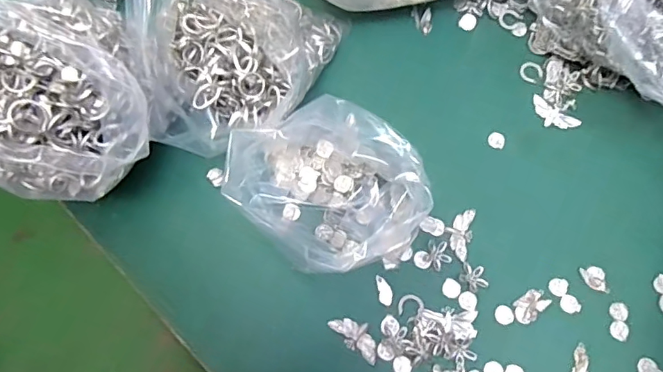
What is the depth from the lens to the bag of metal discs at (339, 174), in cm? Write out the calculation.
Opposite edges: (220, 184), (429, 184)
Actual span parallel to the image plane ≈ 17.4 cm
Span in pixels = 429 − 220 = 209 px
Focal length ≈ 510 px
Depth = focal length × actual span / span in pixels = 510 × 17.4 / 209 = 42.5 cm
